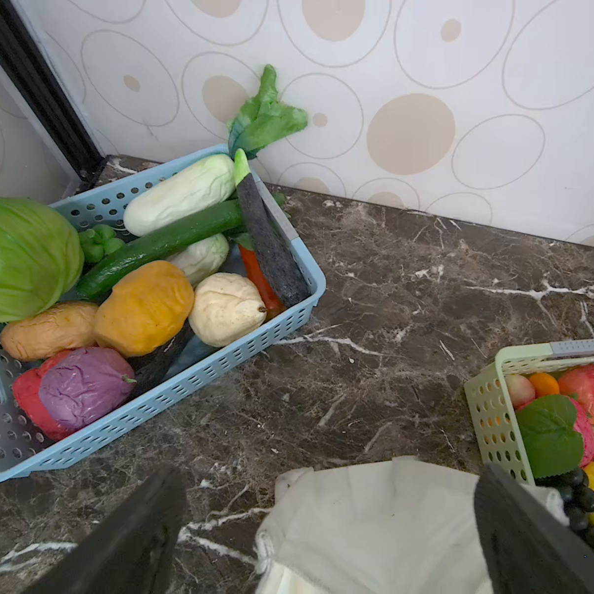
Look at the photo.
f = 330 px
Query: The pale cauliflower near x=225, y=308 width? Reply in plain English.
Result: Width-wise, the pale cauliflower near x=225, y=308 comes in at 7.2 centimeters.
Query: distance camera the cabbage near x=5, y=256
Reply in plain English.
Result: The depth of the cabbage near x=5, y=256 is 24.9 centimeters.
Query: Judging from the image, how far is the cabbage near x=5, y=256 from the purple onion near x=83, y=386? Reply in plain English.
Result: As the crow flies, the cabbage near x=5, y=256 to the purple onion near x=83, y=386 is 11.1 centimeters.
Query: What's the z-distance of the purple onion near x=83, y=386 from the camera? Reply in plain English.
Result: By my estimate, the purple onion near x=83, y=386 is 23.8 centimeters from the camera.
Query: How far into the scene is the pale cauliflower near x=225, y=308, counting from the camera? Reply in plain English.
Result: The pale cauliflower near x=225, y=308 appears at a camera distance of 30.8 centimeters.
